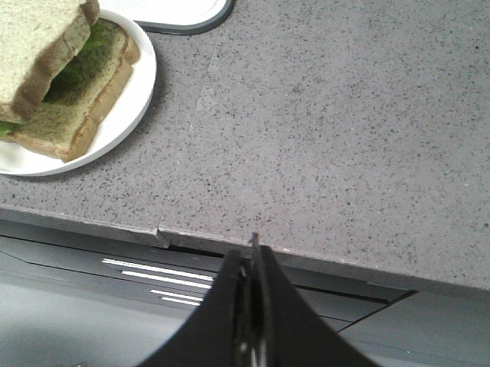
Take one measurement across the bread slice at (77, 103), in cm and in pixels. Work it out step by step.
Real size ~ 12.7 cm
Opposite edges: (38, 152), (131, 38)
Apparent size = sqrt((131 - 38)**2 + (152 - 38)**2) = 147 px
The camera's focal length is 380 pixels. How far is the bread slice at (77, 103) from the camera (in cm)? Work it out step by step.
Distance from the camera = focal length * real size / apparent size = 380 * 12.7 / 147 = 32.8 cm
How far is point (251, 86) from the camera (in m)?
0.336
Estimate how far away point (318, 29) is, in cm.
36.2
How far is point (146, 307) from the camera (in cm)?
110.1
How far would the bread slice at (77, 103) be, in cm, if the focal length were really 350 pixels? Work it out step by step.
Distance from the camera = focal length * real size / apparent size = 350 * 12.7 / 147 = 30.2 cm
